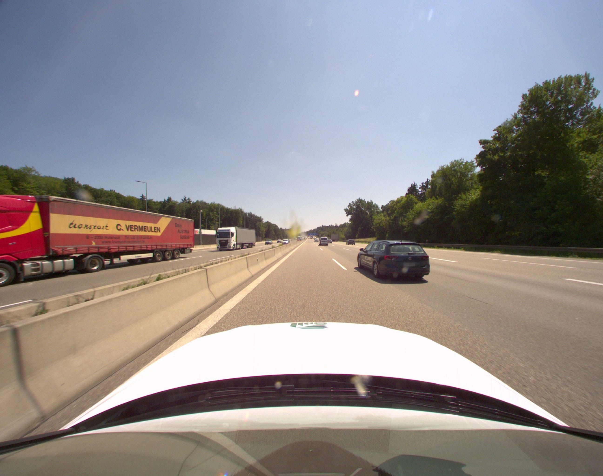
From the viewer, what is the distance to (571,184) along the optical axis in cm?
2089

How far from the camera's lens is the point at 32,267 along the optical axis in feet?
33.6

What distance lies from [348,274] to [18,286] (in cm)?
1345

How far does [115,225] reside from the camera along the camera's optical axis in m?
14.7

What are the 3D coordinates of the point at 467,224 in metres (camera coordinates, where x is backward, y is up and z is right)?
(-34.89, 1.88, 25.06)

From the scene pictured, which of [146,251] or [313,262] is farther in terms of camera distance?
[146,251]

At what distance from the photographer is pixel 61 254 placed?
1141cm

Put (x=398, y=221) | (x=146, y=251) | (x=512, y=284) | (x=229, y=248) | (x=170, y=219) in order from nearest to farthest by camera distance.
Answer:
(x=512, y=284), (x=146, y=251), (x=170, y=219), (x=229, y=248), (x=398, y=221)

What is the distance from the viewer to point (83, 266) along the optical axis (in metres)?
12.6

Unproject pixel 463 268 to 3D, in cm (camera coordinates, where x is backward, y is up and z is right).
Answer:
(-1079, -151, 756)

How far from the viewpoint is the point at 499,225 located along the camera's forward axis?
29198 millimetres

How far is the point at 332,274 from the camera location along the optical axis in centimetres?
936

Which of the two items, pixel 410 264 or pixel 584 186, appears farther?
pixel 584 186

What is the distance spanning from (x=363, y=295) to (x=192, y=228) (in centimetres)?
2315

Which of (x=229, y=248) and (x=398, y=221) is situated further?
(x=398, y=221)

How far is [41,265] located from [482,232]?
4285 cm

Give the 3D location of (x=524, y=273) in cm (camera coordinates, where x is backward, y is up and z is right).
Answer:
(-923, -149, 895)

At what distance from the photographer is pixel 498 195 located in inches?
1156

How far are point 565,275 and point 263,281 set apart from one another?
11337mm

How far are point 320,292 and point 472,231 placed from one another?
1454 inches

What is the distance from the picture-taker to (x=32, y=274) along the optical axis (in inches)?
402

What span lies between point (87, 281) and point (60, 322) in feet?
34.2

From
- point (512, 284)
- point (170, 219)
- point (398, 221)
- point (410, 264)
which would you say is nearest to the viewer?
point (410, 264)
